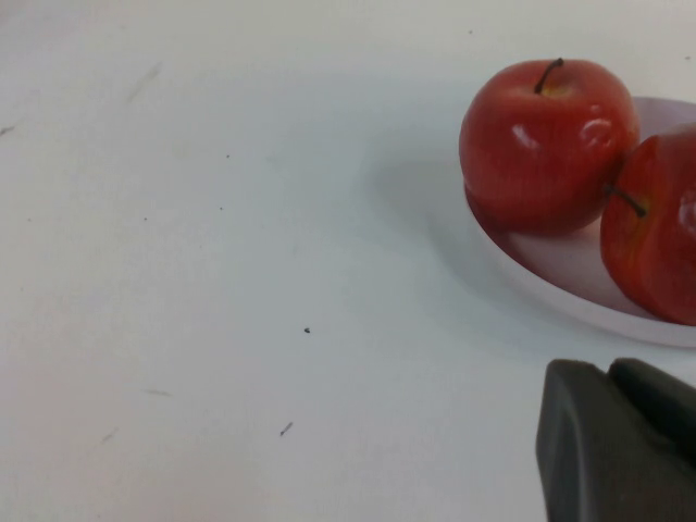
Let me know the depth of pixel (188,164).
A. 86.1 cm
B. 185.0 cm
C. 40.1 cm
C
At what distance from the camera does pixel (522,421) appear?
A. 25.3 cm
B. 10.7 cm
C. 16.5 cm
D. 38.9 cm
A
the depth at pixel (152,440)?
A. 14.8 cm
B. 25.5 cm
B
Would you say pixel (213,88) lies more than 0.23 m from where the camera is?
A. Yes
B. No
A
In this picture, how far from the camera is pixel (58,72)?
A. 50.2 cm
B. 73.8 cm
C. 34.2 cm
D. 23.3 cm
A
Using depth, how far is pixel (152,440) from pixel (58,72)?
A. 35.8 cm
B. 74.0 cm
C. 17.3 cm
A
